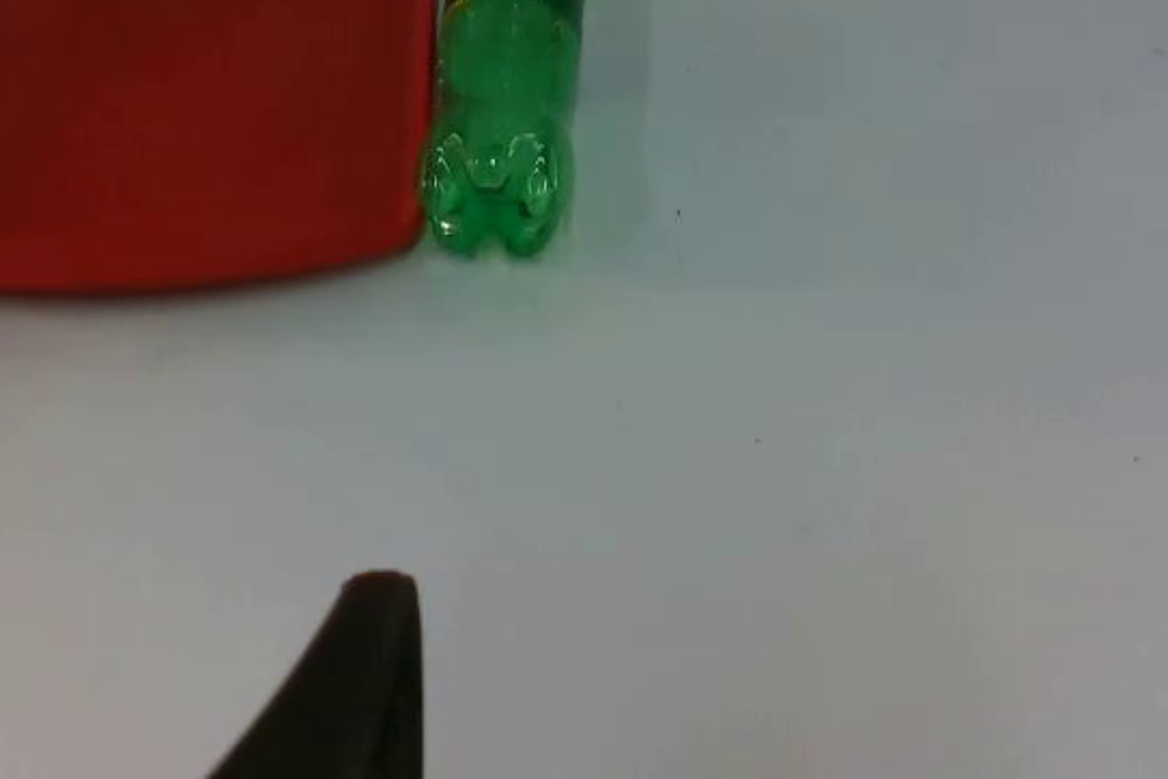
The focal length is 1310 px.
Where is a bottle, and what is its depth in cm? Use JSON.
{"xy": [495, 166], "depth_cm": 48.1}
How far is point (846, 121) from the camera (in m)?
0.556
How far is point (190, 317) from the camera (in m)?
0.505
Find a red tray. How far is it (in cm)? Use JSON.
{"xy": [171, 91], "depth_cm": 58.9}
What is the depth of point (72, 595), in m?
0.431
